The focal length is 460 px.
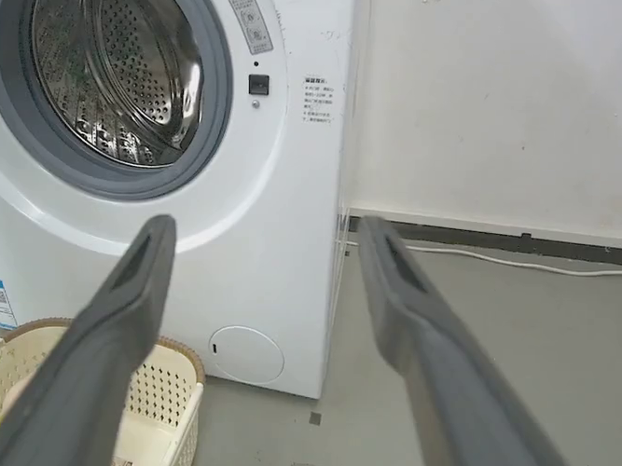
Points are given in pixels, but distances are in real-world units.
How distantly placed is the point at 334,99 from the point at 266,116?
0.272 feet

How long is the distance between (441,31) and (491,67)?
0.406ft

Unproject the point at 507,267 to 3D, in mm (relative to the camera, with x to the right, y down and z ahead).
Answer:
(432, 75, 1077)

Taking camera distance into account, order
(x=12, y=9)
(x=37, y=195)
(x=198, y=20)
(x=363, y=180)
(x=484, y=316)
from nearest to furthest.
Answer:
(x=198, y=20) → (x=12, y=9) → (x=37, y=195) → (x=484, y=316) → (x=363, y=180)

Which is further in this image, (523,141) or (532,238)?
(532,238)

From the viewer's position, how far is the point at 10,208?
24.13 inches

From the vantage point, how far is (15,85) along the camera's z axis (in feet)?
1.84

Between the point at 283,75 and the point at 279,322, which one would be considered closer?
the point at 283,75

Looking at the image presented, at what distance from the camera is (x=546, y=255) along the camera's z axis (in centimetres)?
111.0

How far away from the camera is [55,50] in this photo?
2.104ft

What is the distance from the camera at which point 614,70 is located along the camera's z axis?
901mm

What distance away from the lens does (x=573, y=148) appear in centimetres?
98.5

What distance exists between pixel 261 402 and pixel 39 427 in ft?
2.30

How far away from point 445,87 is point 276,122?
577mm

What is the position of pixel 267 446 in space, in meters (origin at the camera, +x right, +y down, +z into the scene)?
(-0.063, 0.301, 0.658)

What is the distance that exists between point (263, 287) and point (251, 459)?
244mm

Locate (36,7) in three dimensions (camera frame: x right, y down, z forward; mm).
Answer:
(-368, -304, 552)

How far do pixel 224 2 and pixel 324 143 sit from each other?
18.0 cm

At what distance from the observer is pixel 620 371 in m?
0.83

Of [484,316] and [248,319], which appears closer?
[248,319]

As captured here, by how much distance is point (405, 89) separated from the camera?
3.172 feet

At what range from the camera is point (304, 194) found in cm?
52.4

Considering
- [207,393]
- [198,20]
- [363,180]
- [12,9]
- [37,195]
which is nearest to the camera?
[198,20]
